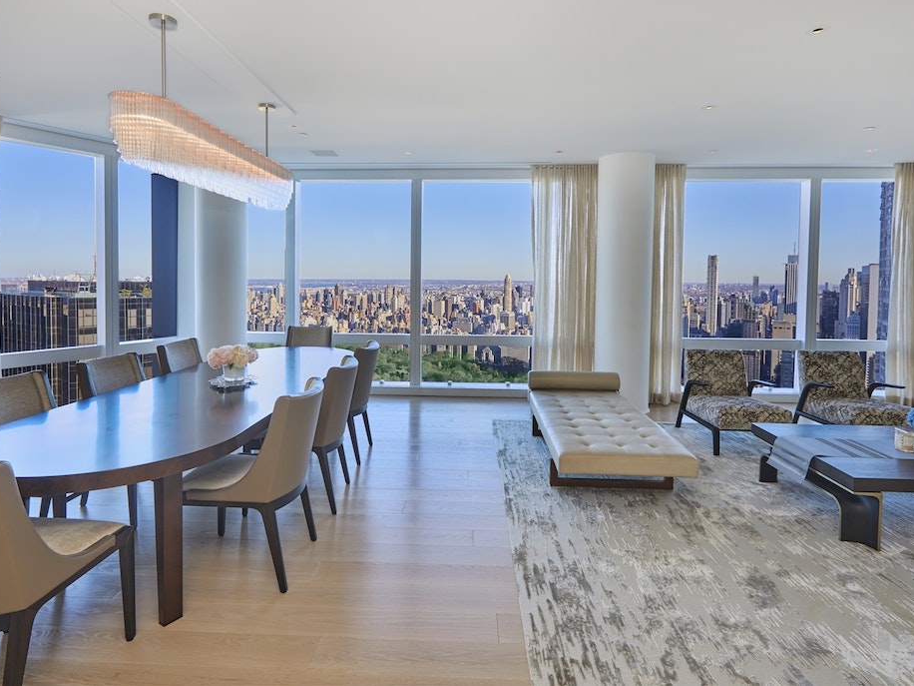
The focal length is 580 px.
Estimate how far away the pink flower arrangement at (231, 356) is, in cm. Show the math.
Endpoints: (206, 357), (258, 356)
Real span ≈ 30.8 cm
Span in the image = sqrt((258 - 206)^2 + (357 - 356)^2) = 52 px
Distance from the camera = focal length * real span / span in the image = 580 * 30.8 / 52 = 343.5 cm
